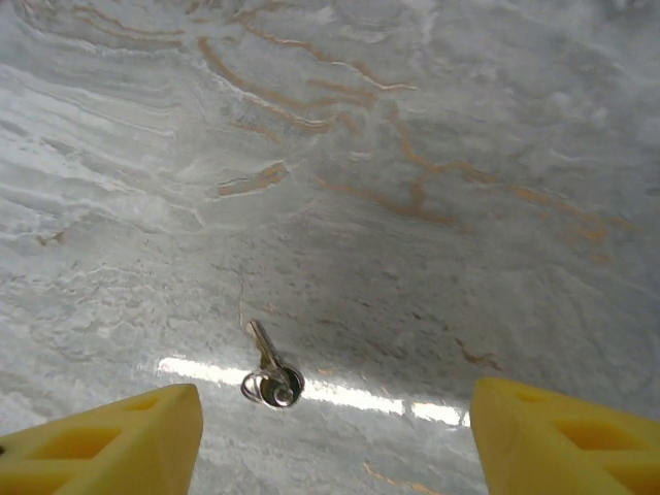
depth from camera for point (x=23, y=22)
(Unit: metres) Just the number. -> 0.143
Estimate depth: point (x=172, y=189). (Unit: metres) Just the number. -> 0.137
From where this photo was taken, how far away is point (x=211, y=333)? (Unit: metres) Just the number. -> 0.138
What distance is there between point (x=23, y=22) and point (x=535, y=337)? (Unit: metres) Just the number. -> 0.203
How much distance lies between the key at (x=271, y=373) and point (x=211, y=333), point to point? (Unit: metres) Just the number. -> 0.025
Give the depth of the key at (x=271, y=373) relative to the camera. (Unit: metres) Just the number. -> 0.135
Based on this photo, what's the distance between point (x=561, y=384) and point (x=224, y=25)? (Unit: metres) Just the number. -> 0.153
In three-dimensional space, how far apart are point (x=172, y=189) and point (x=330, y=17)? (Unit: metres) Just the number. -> 0.076
